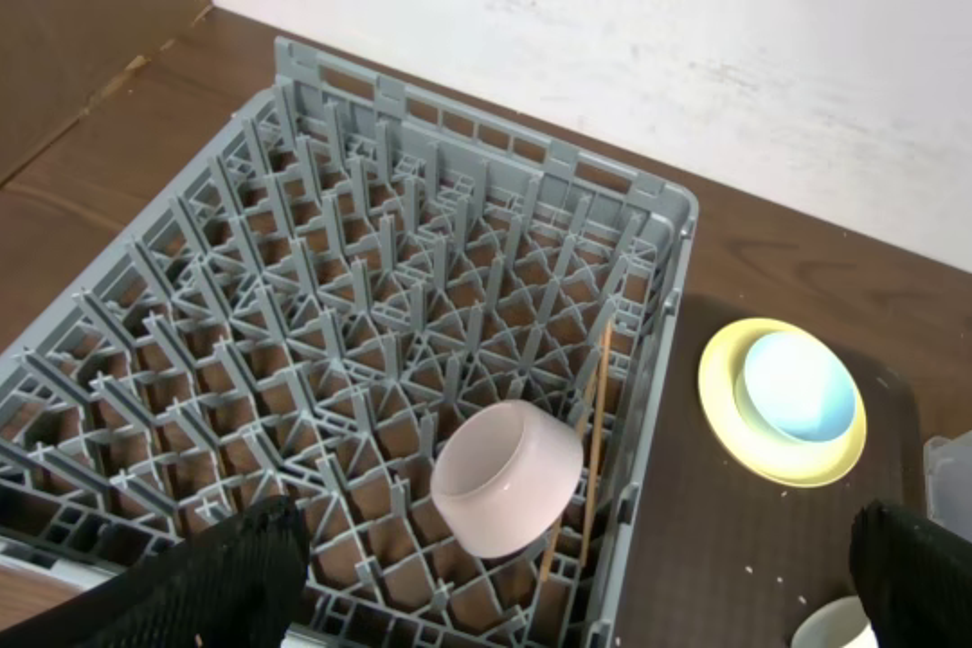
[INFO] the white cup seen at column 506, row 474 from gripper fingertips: 31.0cm
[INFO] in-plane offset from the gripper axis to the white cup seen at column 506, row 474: left 4.3cm and down 19.2cm
